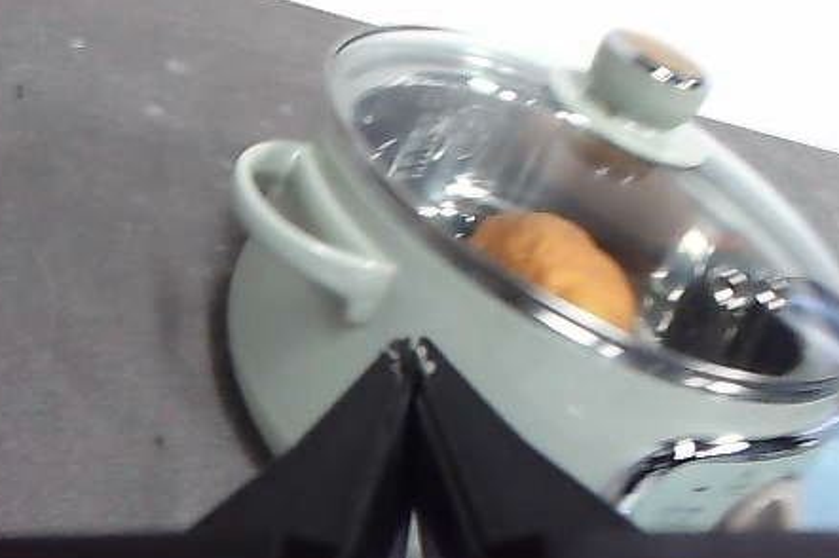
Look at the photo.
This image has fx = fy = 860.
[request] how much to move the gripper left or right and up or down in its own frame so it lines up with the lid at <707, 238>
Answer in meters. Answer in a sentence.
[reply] The alignment correction needed for the lid at <707, 238> in the end effector's frame is 0.144m to the right and 0.095m down.
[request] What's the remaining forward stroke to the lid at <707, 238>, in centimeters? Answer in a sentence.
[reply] The forward offset of the lid at <707, 238> from the gripper's fingertips along the tool axis is 27.0cm.
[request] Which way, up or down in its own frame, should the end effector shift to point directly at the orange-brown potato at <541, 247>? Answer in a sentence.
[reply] To aim directly at the orange-brown potato at <541, 247>, the end effector must shift, in its own frame, down.
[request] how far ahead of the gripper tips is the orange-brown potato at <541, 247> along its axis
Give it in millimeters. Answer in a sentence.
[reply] Depth-wise, along the approach, the orange-brown potato at <541, 247> lies in front of the fingers by 216mm.
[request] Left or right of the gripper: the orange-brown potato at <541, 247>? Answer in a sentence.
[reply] In the photo, the orange-brown potato at <541, 247> is found to the right of the gripper.
